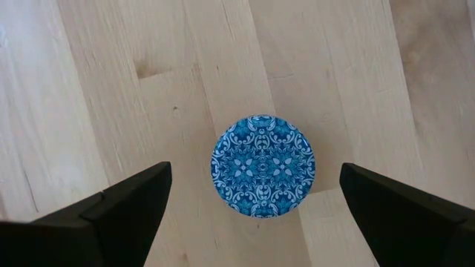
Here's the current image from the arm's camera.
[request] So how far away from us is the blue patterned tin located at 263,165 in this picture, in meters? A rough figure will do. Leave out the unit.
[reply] 0.14
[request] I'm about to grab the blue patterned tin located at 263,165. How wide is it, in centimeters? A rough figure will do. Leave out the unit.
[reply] 6
